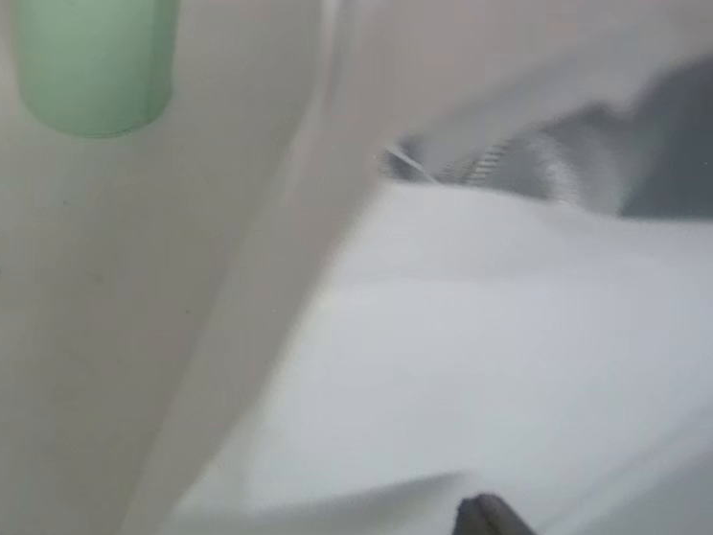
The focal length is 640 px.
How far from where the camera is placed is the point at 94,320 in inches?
12.94

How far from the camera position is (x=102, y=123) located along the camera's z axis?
37.8 centimetres

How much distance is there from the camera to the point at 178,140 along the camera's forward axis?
0.41 meters

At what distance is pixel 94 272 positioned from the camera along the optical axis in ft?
1.12

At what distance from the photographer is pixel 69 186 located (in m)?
0.36

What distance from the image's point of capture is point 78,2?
0.30 m

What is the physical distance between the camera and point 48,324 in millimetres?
320

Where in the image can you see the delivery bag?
(613, 389)
